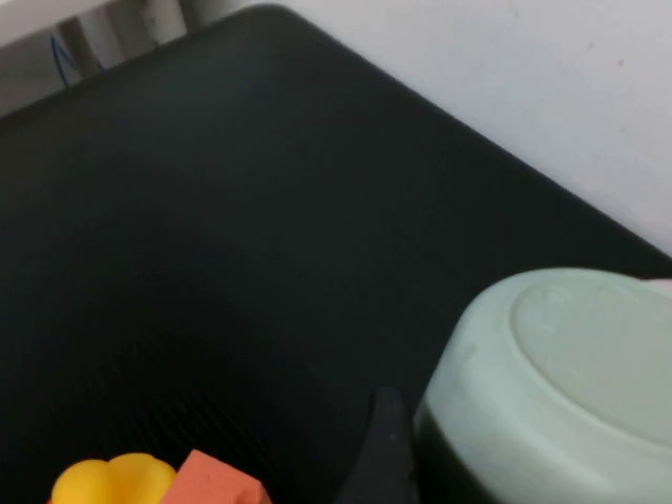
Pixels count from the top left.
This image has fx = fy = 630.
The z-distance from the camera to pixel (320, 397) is 0.33 m.
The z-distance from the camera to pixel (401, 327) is 0.36 m.
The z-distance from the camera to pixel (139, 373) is 0.35 m.
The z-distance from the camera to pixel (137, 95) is 0.52 m.
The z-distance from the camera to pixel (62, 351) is 0.36 m.
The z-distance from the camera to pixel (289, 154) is 0.46 m.
